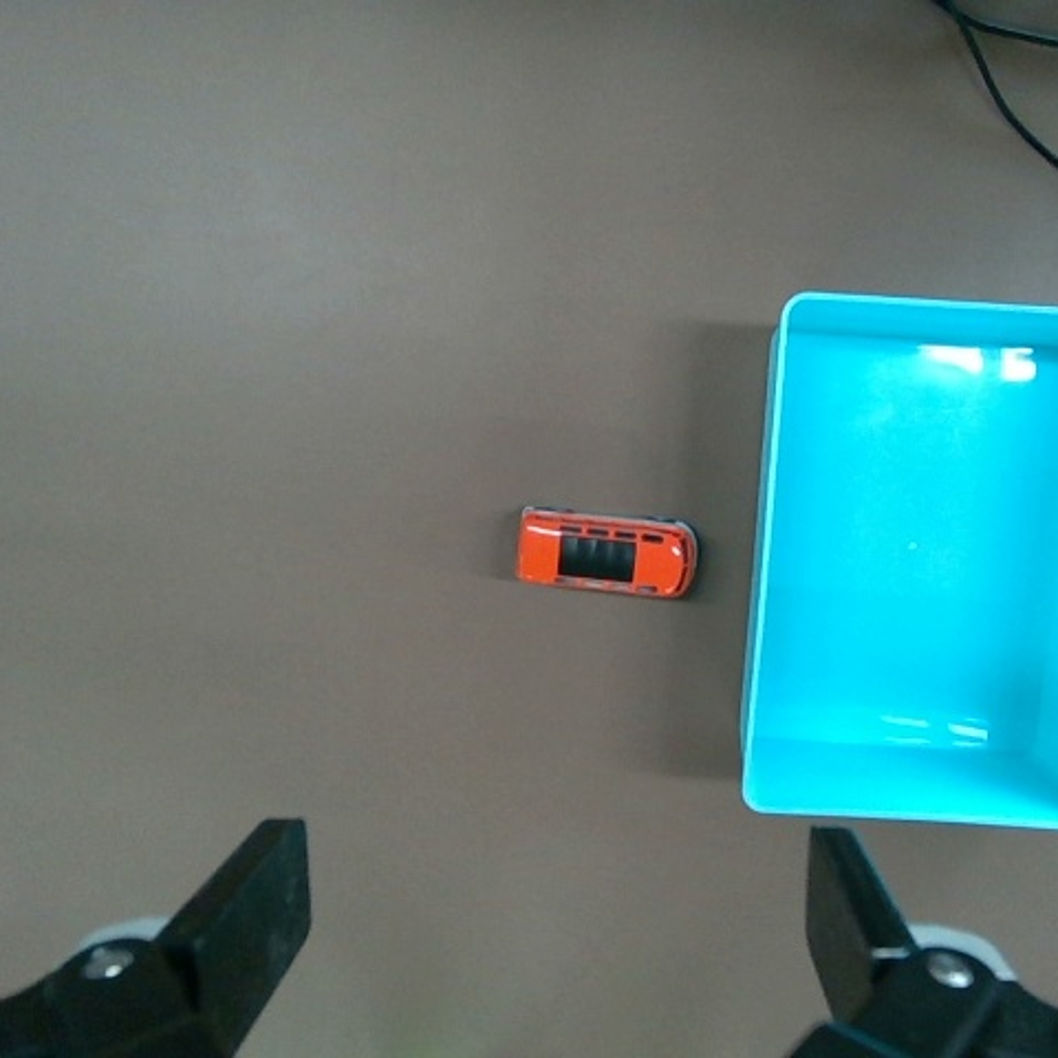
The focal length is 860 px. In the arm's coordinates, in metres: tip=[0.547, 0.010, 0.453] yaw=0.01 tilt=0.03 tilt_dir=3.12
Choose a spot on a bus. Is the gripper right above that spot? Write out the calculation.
Bus: pixel (607, 554)
Spot straight below the gripper: (619, 553)
Error right in the picture ~ -0.008 m
Error up in the picture ~ -0.001 m
Picture right, in the arm's axes = (cos(yaw), sin(yaw)) = (cos(0.01), sin(0.01)) = (1.000, 0.010)
Picture up, in the arm's axes = (-sin(yaw), cos(yaw)) = (-0.010, 1.000)
Move = error right * picture right + error up * picture up = -0.008 * (1.000, 0.010) + (-0.001) * (-0.010, 1.000) = (-0.008, -0.001) m
Goal = tip + move = (0.547, 0.010) + (-0.008, -0.001) = (0.539, 0.009) m
Distance to move = sqrt((-0.008)**2 + (-0.001)**2) = 0.008 m
Lined up (within 0.02 m)? 0.008 < 0.02, so yes
